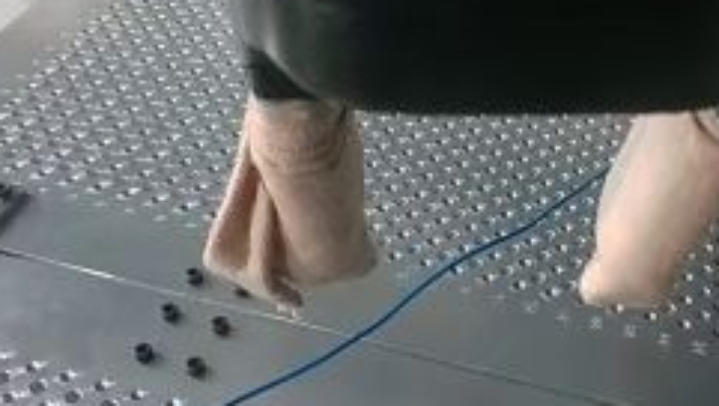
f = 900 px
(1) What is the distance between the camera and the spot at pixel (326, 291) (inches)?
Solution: 21 inches
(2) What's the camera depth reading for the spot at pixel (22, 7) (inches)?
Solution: 84 inches
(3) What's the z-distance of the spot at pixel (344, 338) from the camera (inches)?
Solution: 20 inches
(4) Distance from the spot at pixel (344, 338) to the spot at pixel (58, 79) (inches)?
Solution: 13 inches
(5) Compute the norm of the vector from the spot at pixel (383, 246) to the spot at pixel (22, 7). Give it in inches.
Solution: 71 inches
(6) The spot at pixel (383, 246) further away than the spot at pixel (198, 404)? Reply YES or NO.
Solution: YES
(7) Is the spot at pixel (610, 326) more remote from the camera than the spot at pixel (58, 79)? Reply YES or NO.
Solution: NO
